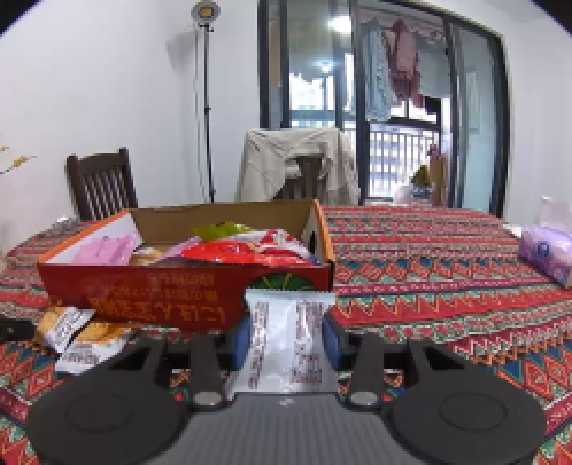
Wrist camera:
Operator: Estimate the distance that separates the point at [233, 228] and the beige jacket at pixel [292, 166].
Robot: about 36 inches
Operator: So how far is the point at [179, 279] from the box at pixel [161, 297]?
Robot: about 1 inch
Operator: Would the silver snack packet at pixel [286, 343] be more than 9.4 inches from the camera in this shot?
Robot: no
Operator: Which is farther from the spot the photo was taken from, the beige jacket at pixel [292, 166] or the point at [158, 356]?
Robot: the beige jacket at pixel [292, 166]
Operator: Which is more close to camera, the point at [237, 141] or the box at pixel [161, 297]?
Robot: the box at pixel [161, 297]
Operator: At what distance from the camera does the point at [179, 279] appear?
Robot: about 8 inches
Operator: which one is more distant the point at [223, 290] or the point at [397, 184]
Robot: the point at [397, 184]
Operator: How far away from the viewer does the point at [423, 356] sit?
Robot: about 3 inches
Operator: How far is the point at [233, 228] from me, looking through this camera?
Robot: about 11 inches
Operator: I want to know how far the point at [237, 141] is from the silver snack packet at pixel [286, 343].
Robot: about 72 inches
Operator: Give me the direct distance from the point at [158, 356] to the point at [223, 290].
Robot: about 5 inches
